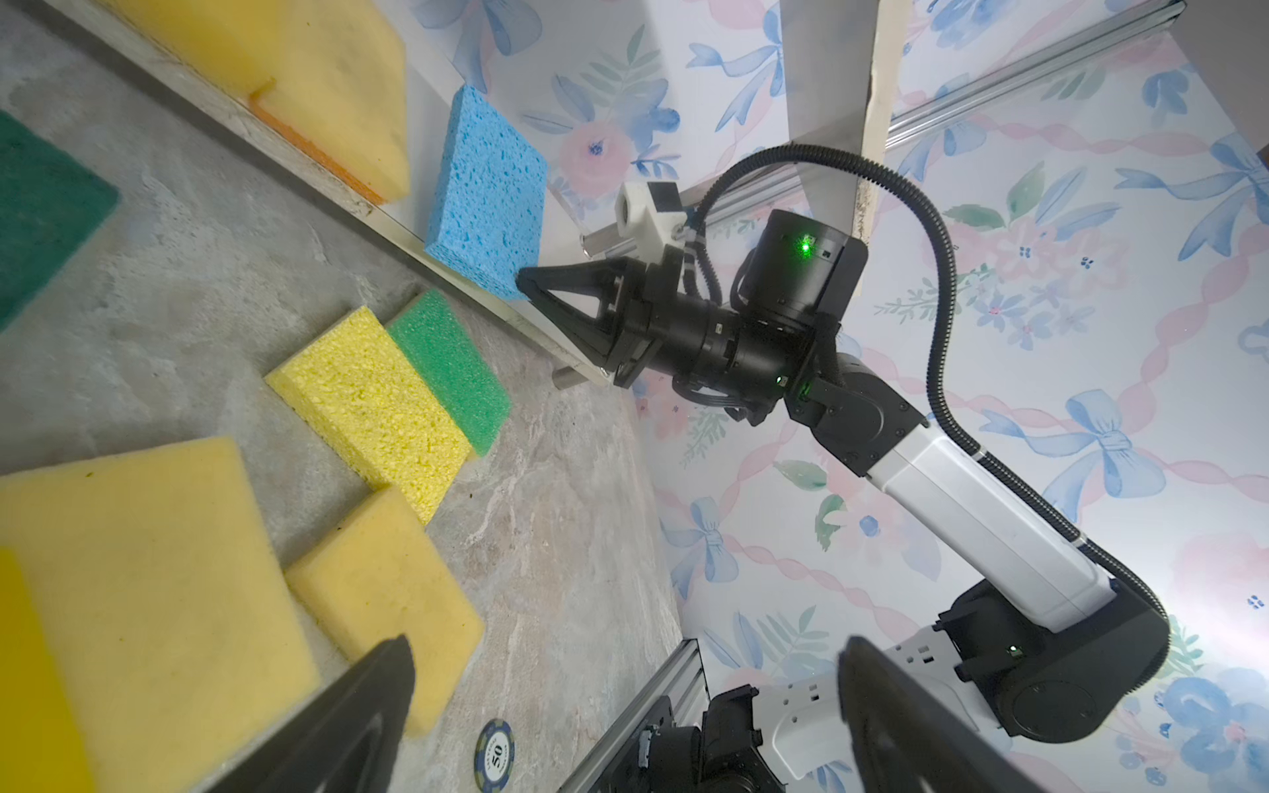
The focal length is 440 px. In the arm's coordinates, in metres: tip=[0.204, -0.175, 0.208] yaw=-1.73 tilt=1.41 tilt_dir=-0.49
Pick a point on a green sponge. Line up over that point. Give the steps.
Green sponge: at (438, 348)
Where the gripper would land: (141, 736)
Gap right in the image ≈ 0.049 m
Gap up in the image ≈ 0.240 m
Image right, in the arm's axes = (cos(yaw), sin(yaw)) = (cos(-1.73), sin(-1.73)) = (-0.159, -0.987)
Image up, in the arm's axes = (-sin(yaw), cos(yaw)) = (0.987, -0.159)
Move = gap right × image right + gap up × image up = 0.049 × (-0.159, -0.987) + 0.240 × (0.987, -0.159) = (0.229, -0.087) m
New position = tip + move = (0.204, -0.175) + (0.229, -0.087) = (0.433, -0.262) m
Length of the move = √(0.229² + (-0.087)²) = 0.245 m
Lined up to begin with (within 0.02 m)? 0.245 ≥ 0.02, so no
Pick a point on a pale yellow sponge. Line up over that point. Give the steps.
Pale yellow sponge: at (350, 384)
Where the gripper would land: (141, 736)
Gap right in the image ≈ 0.007 m
Gap up in the image ≈ 0.167 m
Image right, in the arm's axes = (cos(yaw), sin(yaw)) = (cos(-1.73), sin(-1.73)) = (-0.159, -0.987)
Image up, in the arm's axes = (-sin(yaw), cos(yaw)) = (0.987, -0.159)
Move = gap right × image right + gap up × image up = 0.007 × (-0.159, -0.987) + 0.167 × (0.987, -0.159) = (0.164, -0.033) m
New position = tip + move = (0.204, -0.175) + (0.164, -0.033) = (0.368, -0.208) m
Length of the move = √(0.164² + (-0.033)²) = 0.167 m
Lined up to begin with (within 0.02 m)? 0.167 ≥ 0.02, so no
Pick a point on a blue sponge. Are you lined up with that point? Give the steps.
Blue sponge: at (491, 186)
Where the gripper would land: (141, 736)
Gap right in the image ≈ -0.017 m, ignoring height (the point only appears right of the landing spot because of the viewpoint)
Gap up in the image ≈ 0.279 m
Image right, in the arm's axes = (cos(yaw), sin(yaw)) = (cos(-1.73), sin(-1.73)) = (-0.159, -0.987)
Image up, in the arm's axes = (-sin(yaw), cos(yaw)) = (0.987, -0.159)
Move = gap right × image right + gap up × image up = -0.017 × (-0.159, -0.987) + 0.279 × (0.987, -0.159) = (0.278, -0.028) m
New position = tip + move = (0.204, -0.175) + (0.278, -0.028) = (0.482, -0.203) m
Length of the move = √(0.278² + (-0.028)²) = 0.279 m
Lined up (within 0.02 m)? 0.279 ≥ 0.02, so no
